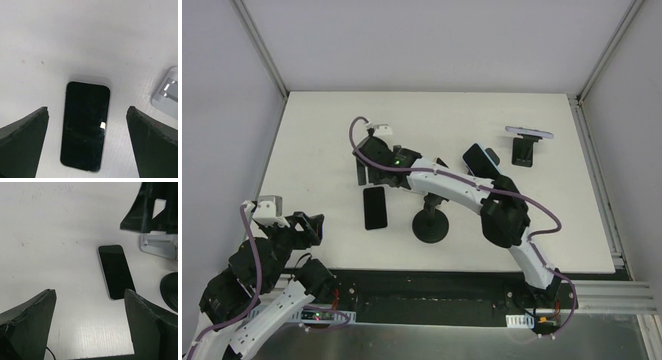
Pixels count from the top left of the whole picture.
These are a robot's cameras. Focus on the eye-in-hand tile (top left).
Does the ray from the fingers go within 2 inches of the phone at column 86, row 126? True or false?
False.
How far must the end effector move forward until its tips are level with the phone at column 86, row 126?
~36 millimeters.
